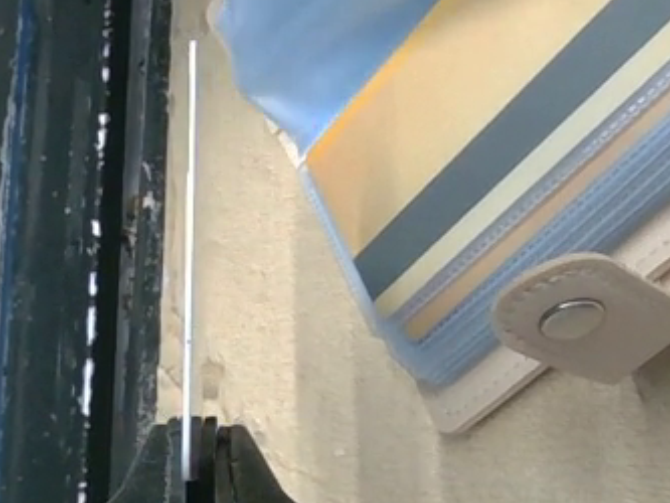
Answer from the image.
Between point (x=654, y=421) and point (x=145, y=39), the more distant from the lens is point (x=145, y=39).
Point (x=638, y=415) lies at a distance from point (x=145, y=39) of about 21 cm.
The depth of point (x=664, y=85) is 17 cm.
